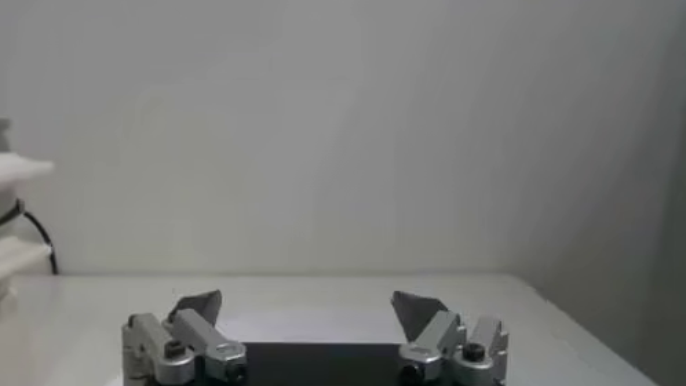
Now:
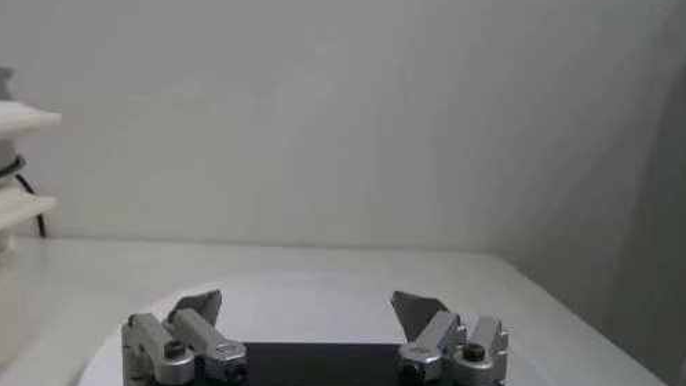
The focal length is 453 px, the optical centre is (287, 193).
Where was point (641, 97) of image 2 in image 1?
[657, 106]
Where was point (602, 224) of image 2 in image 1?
[626, 239]
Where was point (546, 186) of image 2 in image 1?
[562, 203]
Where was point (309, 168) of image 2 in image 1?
[315, 196]
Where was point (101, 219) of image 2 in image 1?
[111, 255]
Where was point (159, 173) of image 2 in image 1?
[166, 207]
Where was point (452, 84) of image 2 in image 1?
[456, 104]
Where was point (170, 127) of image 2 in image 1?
[175, 161]
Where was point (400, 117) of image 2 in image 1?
[404, 140]
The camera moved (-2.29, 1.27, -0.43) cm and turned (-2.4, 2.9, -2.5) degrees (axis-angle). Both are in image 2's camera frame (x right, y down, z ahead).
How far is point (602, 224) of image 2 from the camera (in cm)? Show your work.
In image 1: (626, 239)
Lens distortion: small
Without the rotation = (626, 239) rotated by (2.4, -2.9, 2.5) degrees = (588, 232)
Parallax in x = 588 - 602 = -14 px
Pixels from centre = 588 - 287 = 301 px
Depth = (focal length * move right - pixels from centre * move ahead) / parallax = (453 * (-2.29) - 301 * (-0.43)) / (-14) = (-1037.37 - (-129.43)) / (-14) = -907.94 / (-14) = 64.9 cm
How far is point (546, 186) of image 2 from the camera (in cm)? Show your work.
In image 1: (562, 203)
Lens distortion: small
Without the rotation = (562, 203) rotated by (2.4, -2.9, 2.5) degrees = (531, 195)
Parallax in x = 531 - 546 = -15 px
Pixels from centre = 531 - 287 = 244 px
Depth = (focal length * move right - pixels from centre * move ahead) / parallax = (453 * (-2.29) - 244 * (-0.43)) / (-15) = (-1037.37 - (-104.92)) / (-15) = -932.45 / (-15) = 62.2 cm
